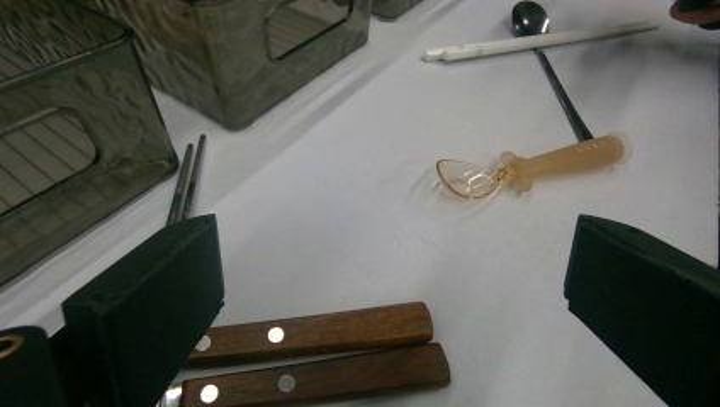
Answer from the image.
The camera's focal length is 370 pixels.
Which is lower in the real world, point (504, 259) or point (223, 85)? point (504, 259)
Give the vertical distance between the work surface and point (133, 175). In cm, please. about 1.6 cm
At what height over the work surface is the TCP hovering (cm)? about 6.3 cm
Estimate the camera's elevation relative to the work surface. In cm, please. about 15.6 cm
